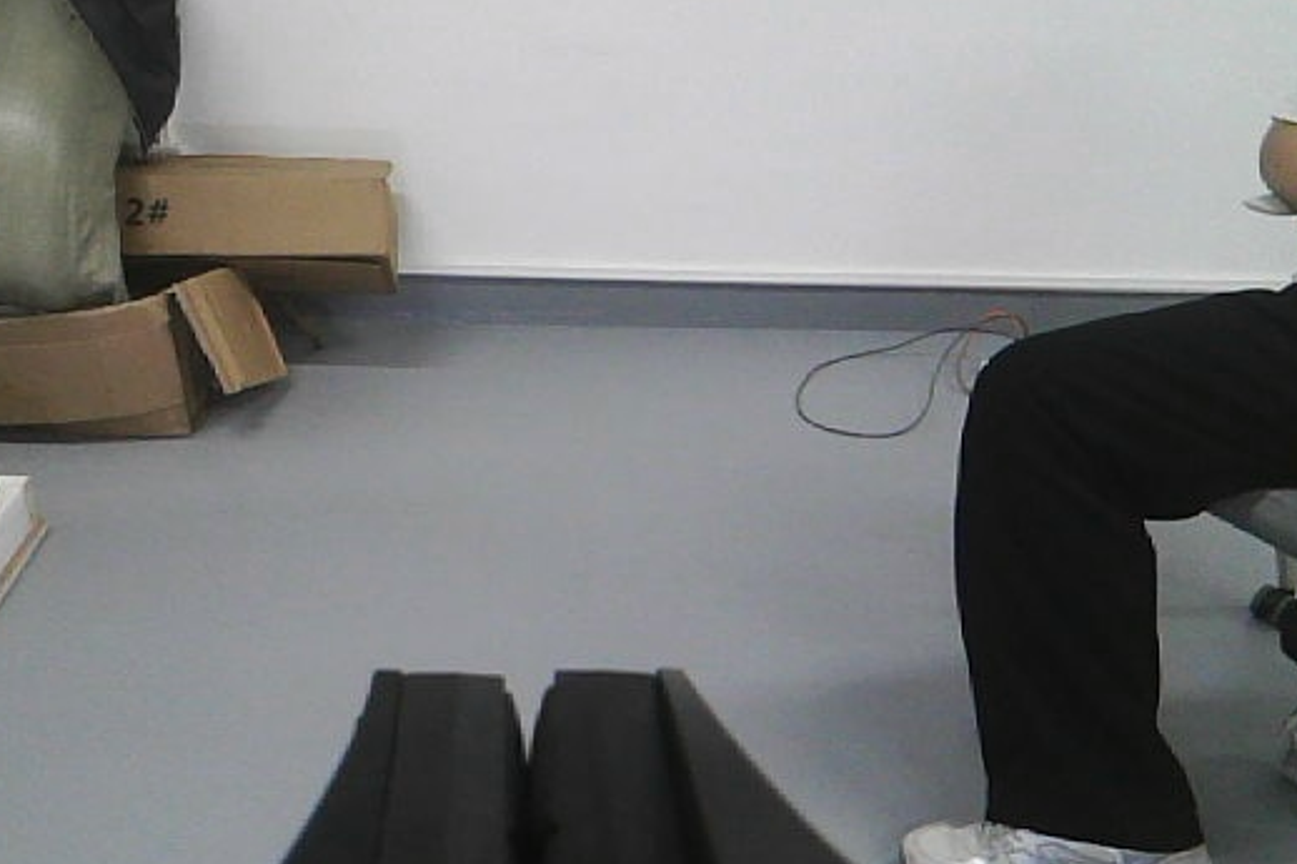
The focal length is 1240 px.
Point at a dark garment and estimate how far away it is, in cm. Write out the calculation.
Location: (1110, 424)
Endpoints: (1141, 314), (1141, 847)
Size in the image = 847 − 314 = 533 px
Real size ≈ 51.0 cm
Distance from the camera = focal length × real size ÷ size in the image = 1240 × 51.0 ÷ 533 = 118.6 cm
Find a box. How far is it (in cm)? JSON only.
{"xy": [304, 224], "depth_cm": 222.1}
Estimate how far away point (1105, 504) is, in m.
1.18
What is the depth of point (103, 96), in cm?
211.0
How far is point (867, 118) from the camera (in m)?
2.39
